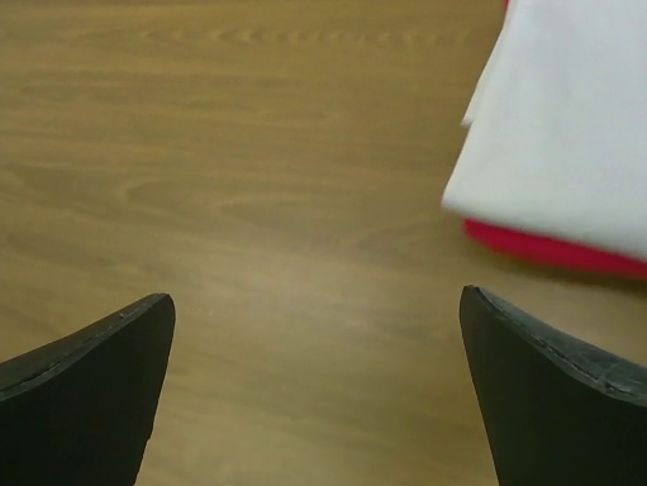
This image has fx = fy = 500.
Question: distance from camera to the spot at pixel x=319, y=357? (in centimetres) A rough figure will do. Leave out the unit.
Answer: 39

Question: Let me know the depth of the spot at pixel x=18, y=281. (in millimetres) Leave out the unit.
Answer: 512

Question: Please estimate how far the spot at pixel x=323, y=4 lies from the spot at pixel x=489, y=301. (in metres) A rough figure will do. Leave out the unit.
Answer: 0.41

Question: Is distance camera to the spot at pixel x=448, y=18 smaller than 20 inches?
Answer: yep

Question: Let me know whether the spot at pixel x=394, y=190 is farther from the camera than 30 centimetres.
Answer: yep

